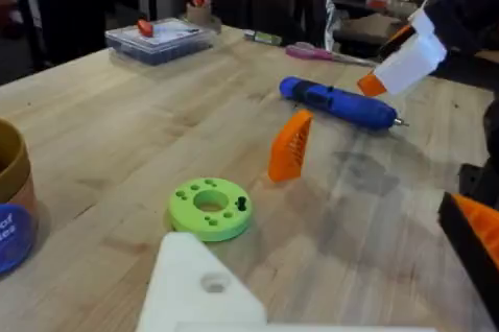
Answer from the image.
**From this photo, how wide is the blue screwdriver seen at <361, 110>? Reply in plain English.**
4.4 cm or so.

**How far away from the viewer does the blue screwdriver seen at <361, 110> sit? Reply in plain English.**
It's 61.2 cm away.

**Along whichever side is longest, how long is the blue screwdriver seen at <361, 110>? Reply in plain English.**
Looks like 22.8 cm.

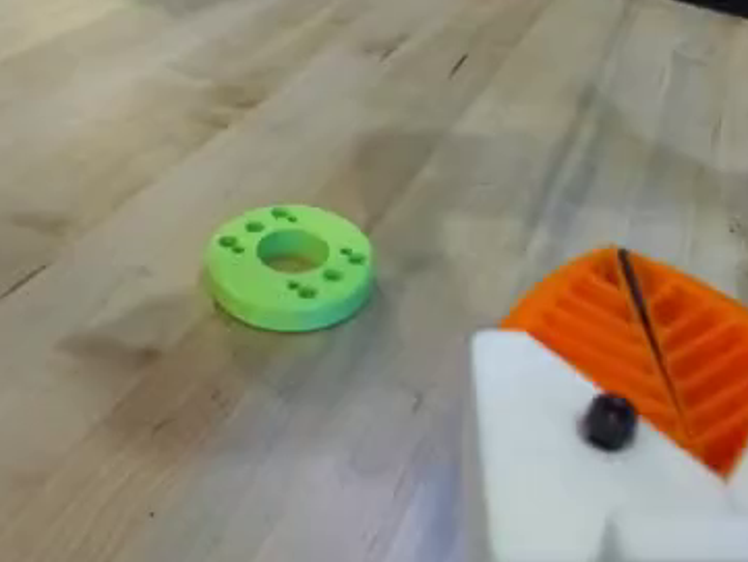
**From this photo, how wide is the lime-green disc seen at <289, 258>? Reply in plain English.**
8.5 cm or so.

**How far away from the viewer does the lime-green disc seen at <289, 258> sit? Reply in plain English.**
It's 42.1 cm away.

